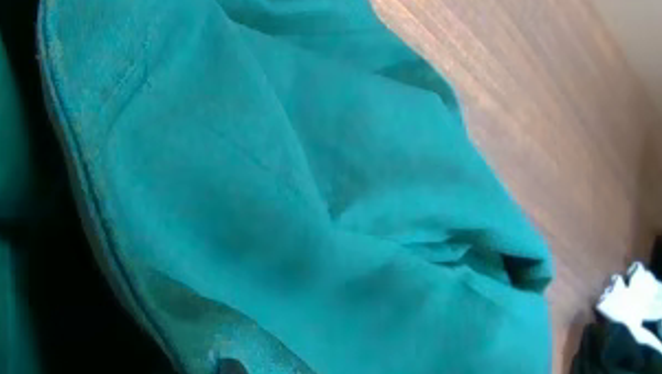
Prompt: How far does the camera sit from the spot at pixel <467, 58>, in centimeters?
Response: 46.7 centimeters.

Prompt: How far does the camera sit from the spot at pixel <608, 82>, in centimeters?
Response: 71.2 centimeters.

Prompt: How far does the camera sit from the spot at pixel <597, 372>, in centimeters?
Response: 60.0 centimeters.

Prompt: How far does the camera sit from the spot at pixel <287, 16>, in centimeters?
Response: 28.9 centimeters.

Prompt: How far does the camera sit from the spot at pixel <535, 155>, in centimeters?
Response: 56.0 centimeters.

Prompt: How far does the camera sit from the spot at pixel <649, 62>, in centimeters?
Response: 76.0 centimeters.

